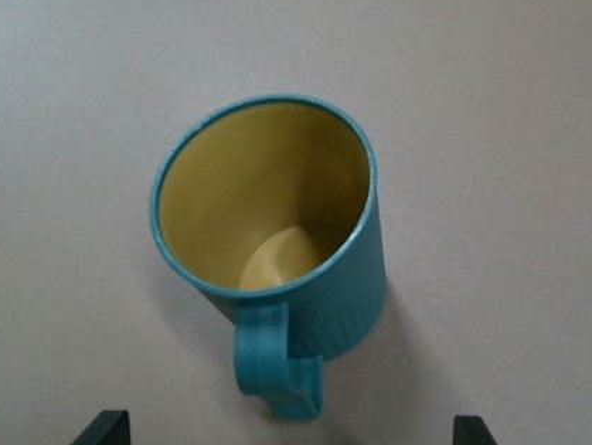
<question>How much farther into the scene does the surface at (41, 105) lie than the surface at (23, 410)? Answer in m.</question>
<answer>Taking the surface at (23, 410) as the reference, the surface at (41, 105) is farther away by 0.108 m.</answer>
<question>For the surface at (24, 169) and the cup seen at (269, 238), whose distance to the camera is larger?</question>
<answer>Between the surface at (24, 169) and the cup seen at (269, 238), the more distant from the lens is the surface at (24, 169).</answer>
<question>What's nearer the camera in this picture, the surface at (109, 301) or the surface at (376, 404)?</question>
<answer>Weighing the surface at (109, 301) against the surface at (376, 404) for camera distance, the nearer is the surface at (376, 404).</answer>
<question>How far from the camera would you say the surface at (266, 418) is? Answer in m.</question>
<answer>From where the picture was taken, the surface at (266, 418) is about 0.245 m away.</answer>
<question>Estimate the distance between the camera and the surface at (360, 428). Answer in m.</question>
<answer>As far as I can tell, the surface at (360, 428) is 0.235 m from the camera.</answer>
